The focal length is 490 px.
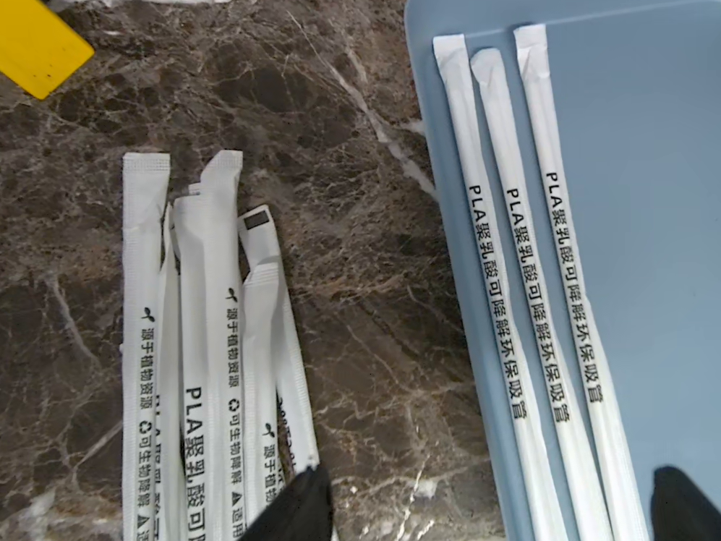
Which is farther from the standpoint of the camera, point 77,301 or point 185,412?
point 77,301

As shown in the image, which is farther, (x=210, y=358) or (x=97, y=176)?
(x=97, y=176)

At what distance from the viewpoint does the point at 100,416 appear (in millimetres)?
218

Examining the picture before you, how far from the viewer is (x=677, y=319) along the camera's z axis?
18.7 centimetres

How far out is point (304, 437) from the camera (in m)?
0.202

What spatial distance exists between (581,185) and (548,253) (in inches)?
1.34

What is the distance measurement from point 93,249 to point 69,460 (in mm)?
73

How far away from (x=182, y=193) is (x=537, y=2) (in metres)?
0.172

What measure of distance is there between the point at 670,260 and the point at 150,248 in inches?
8.31

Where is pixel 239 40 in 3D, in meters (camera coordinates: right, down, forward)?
(-0.052, -0.098, 0.229)

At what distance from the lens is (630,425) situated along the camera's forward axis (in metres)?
0.186

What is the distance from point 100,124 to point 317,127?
8.9cm

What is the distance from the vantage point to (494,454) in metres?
0.181

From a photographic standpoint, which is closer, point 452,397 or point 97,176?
point 452,397

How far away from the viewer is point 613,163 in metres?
0.197

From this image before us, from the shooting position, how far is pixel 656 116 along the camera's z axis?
0.645 feet

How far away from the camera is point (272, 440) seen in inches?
7.67

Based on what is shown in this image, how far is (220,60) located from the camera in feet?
0.750

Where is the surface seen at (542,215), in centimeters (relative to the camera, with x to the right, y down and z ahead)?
(7.7, -2.2, 19.6)

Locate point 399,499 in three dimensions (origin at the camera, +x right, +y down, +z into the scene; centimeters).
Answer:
(1.7, 8.2, 19.9)

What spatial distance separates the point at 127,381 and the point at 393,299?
9.7 cm
